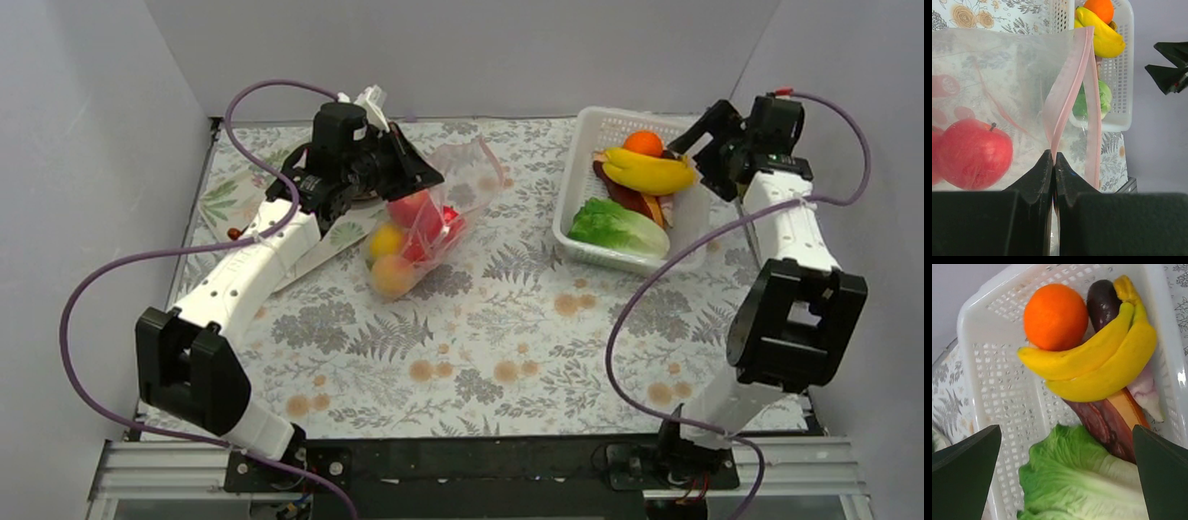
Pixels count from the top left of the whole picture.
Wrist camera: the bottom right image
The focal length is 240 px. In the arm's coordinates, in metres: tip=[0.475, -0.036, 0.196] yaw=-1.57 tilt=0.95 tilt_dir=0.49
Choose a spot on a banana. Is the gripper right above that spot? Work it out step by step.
Banana: pixel (1104, 362)
Spot straight below the gripper: (1136, 410)
Gap right in the picture: about -0.008 m
Gap up in the picture: about 0.049 m
Picture right, in the arm's axes = (cos(yaw), sin(yaw)) = (cos(-1.57), sin(-1.57)) = (0.001, -1.000)
Picture up, in the arm's axes = (-sin(yaw), cos(yaw)) = (1.000, 0.001)
Move = gap right * picture right + gap up * picture up = -0.008 * (0.001, -1.000) + 0.049 * (1.000, 0.001) = (0.049, 0.008) m
Goal = tip + move = (0.475, -0.036) + (0.049, 0.008) = (0.524, -0.028) m
Distance to move = sqrt(0.049^2 + 0.008^2) = 0.050 m
Lined up (within 0.02 m)? 0.050 >= 0.02, so no
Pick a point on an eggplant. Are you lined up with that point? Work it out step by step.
Eggplant: pixel (1103, 302)
Spot straight below the gripper: (1136, 410)
Gap right in the picture: about -0.027 m
Gap up in the picture: about 0.116 m
Picture right, in the arm's axes = (cos(yaw), sin(yaw)) = (cos(-1.57), sin(-1.57)) = (0.001, -1.000)
Picture up, in the arm's axes = (-sin(yaw), cos(yaw)) = (1.000, 0.001)
Move = gap right * picture right + gap up * picture up = -0.027 * (0.001, -1.000) + 0.116 * (1.000, 0.001) = (0.116, 0.027) m
Goal = tip + move = (0.475, -0.036) + (0.116, 0.027) = (0.591, -0.009) m
Distance to move = sqrt(0.116^2 + 0.027^2) = 0.119 m
Lined up (within 0.02 m)? 0.119 >= 0.02, so no
